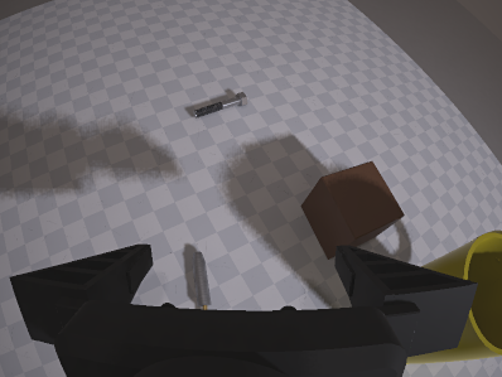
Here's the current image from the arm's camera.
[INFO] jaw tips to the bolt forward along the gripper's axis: 15.4 cm
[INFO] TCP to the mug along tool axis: 1.0 cm
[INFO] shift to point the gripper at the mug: 17.1 cm right; 5.0 cm down
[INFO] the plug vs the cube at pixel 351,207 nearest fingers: the plug
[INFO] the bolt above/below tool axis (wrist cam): 7.6 cm up
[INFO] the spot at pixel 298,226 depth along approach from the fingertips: 9.8 cm
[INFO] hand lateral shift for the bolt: 2.6 cm left
